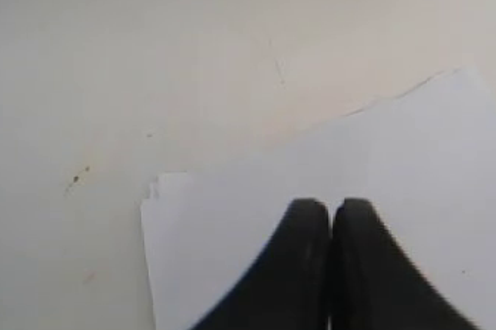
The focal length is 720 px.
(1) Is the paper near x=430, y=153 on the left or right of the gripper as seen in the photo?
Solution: For the paper near x=430, y=153, it's right.
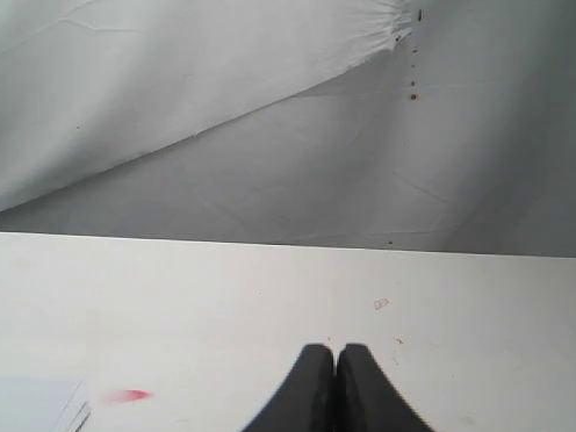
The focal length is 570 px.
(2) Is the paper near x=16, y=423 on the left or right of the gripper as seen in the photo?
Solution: For the paper near x=16, y=423, it's left.
